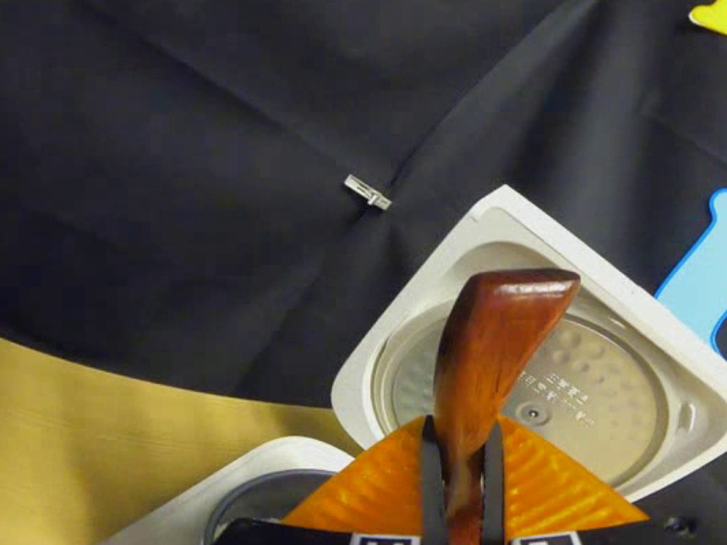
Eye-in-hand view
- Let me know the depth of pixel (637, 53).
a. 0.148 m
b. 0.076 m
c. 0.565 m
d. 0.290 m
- c.
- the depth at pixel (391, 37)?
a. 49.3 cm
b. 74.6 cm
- b.
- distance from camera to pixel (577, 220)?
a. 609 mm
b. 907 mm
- a.
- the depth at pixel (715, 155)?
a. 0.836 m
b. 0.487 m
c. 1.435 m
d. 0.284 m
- b.
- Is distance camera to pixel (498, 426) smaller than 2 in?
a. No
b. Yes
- a.
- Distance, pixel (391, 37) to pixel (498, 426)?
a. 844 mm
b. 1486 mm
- a.
